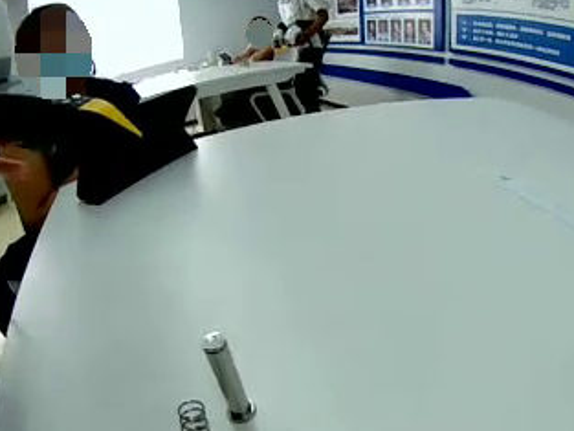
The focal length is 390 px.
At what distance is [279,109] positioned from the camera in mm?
2219

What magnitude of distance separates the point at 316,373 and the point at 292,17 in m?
2.663

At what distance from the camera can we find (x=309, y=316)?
25.6 centimetres

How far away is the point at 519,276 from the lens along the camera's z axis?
0.267m

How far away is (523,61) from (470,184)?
216.6 cm

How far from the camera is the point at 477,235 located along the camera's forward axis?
32.6 centimetres

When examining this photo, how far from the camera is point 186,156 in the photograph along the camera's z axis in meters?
0.661

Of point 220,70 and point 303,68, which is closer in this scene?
point 303,68

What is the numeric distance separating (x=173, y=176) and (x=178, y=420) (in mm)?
434

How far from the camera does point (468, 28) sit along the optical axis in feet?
7.514

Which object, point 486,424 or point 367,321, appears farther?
point 367,321

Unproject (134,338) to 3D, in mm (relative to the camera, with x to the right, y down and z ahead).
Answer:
(-115, 84, 260)

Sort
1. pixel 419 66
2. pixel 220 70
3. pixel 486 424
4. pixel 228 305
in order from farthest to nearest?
pixel 419 66, pixel 220 70, pixel 228 305, pixel 486 424

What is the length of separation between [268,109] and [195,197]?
1.990m

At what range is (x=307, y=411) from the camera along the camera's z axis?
0.615 ft

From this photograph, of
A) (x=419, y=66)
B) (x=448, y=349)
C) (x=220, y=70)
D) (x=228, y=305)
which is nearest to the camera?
(x=448, y=349)

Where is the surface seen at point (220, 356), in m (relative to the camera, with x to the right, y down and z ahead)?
(-0.031, 0.062, 0.165)

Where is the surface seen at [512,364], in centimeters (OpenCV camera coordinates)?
(13.6, 8.4, 19.2)

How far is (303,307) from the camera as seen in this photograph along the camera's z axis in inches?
10.49

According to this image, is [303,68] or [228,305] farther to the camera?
[303,68]

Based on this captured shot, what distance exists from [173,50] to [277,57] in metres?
2.045

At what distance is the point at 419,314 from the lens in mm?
243

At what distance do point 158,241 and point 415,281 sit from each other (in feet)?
0.845
